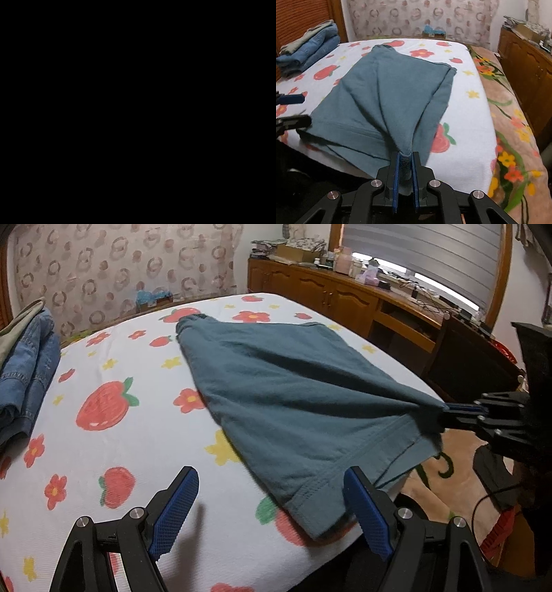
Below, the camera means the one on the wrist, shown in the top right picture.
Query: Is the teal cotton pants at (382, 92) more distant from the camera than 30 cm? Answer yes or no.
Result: no
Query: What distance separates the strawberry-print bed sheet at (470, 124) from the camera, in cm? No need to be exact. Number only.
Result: 20
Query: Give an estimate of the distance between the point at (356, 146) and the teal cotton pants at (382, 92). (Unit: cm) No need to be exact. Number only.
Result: 9
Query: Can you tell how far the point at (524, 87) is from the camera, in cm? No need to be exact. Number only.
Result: 116
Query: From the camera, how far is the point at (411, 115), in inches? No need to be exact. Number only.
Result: 7
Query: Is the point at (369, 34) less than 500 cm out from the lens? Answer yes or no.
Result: yes
